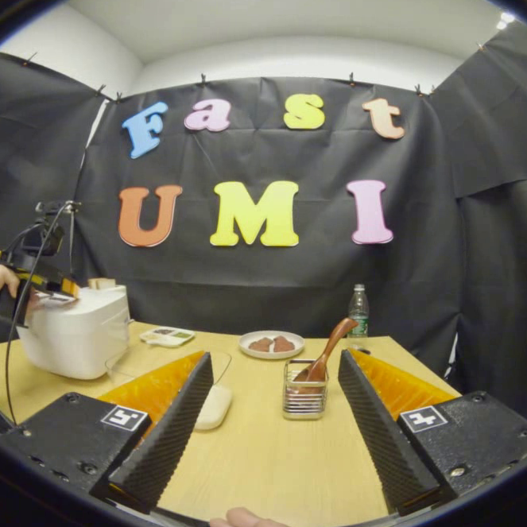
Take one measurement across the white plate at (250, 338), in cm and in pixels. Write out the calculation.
Actual size ≈ 20.1 cm
Edges: (239, 344), (304, 344)
Apparent size = 304 − 239 = 65 px
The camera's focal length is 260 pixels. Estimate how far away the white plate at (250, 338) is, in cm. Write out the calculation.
Depth = focal length × actual size / apparent size = 260 × 20.1 / 65 = 80.4 cm
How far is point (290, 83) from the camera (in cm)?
105.4
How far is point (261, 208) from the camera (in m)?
1.035
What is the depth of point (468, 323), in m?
0.845
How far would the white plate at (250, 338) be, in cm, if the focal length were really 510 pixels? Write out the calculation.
Depth = focal length × actual size / apparent size = 510 × 20.1 / 65 = 157.7 cm
